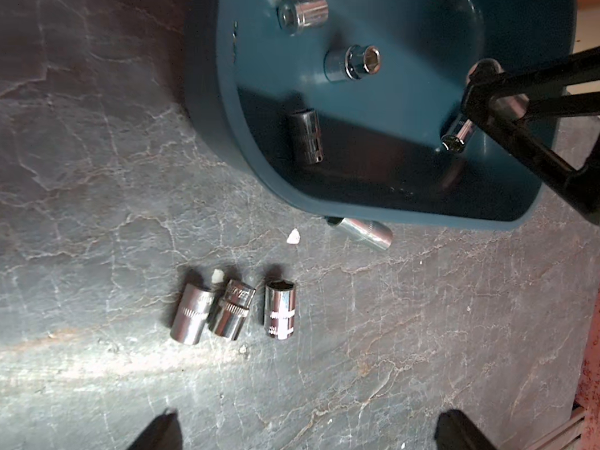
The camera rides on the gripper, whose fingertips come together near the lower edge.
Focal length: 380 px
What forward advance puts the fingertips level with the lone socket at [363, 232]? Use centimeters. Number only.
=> 13.8
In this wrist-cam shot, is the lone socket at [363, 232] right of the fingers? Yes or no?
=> Yes.
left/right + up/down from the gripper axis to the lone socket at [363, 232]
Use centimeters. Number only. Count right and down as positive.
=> (3.3, 2.5)
